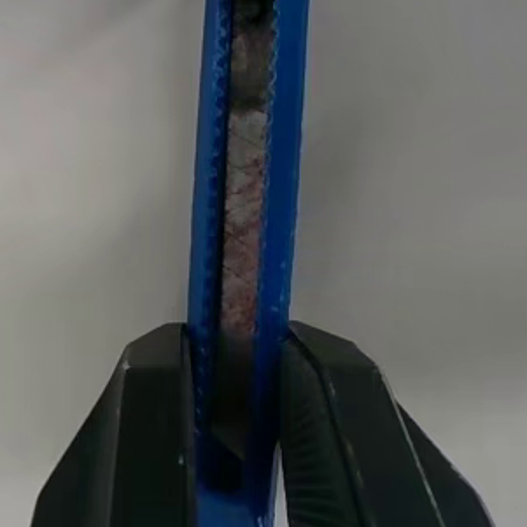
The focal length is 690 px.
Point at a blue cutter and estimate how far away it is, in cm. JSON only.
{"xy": [249, 137], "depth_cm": 8.9}
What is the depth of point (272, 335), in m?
0.09
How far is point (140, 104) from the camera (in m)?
0.10
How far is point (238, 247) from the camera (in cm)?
9.0
